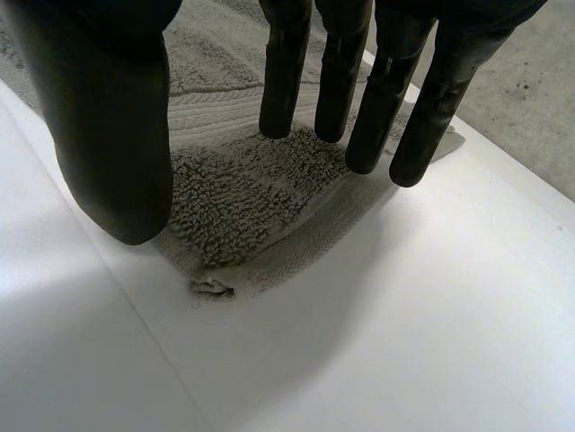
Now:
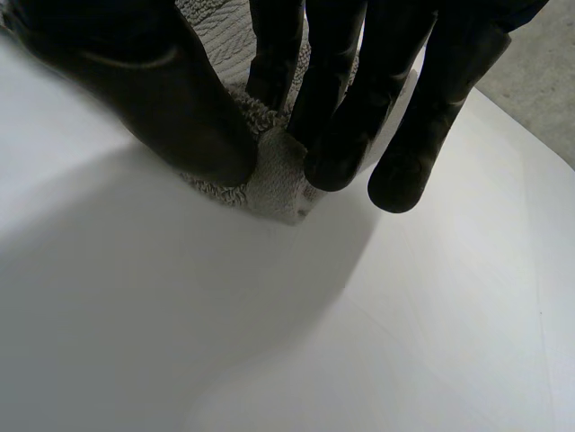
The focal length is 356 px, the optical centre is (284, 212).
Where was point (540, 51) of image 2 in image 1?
out of view
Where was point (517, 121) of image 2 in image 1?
out of view
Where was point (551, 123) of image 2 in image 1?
out of view
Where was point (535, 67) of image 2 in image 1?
out of view
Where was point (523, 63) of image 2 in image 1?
out of view
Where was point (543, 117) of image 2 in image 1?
out of view
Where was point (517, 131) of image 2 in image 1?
out of view
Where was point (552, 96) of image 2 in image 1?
out of view
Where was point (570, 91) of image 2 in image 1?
out of view
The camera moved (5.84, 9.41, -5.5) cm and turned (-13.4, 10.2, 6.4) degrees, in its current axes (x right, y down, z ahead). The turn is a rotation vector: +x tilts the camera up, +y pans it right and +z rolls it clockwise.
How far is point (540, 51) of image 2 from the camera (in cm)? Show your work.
In image 1: out of view, so can't triangulate
Estimated depth ≈ 49.3 cm
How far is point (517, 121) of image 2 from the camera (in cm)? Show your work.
In image 1: out of view, so can't triangulate
Estimated depth ≈ 54.2 cm
